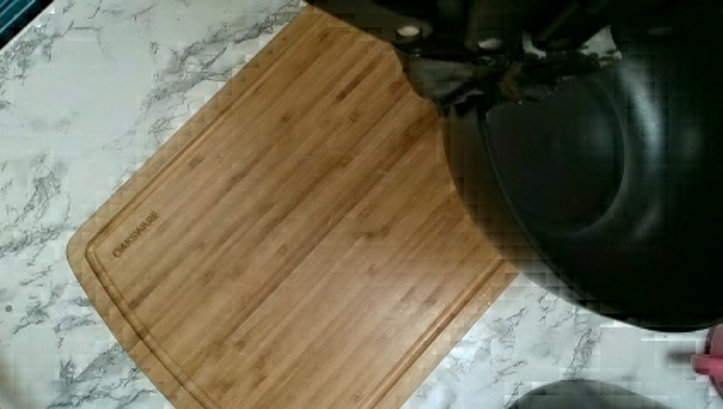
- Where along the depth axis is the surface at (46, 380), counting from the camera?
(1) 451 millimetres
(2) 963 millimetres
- (1) 451 millimetres
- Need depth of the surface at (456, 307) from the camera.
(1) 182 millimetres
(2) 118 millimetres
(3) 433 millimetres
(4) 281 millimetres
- (3) 433 millimetres
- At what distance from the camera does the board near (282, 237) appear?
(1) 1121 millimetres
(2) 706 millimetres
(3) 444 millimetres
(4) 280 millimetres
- (3) 444 millimetres
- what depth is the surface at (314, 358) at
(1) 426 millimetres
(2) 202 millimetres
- (1) 426 millimetres
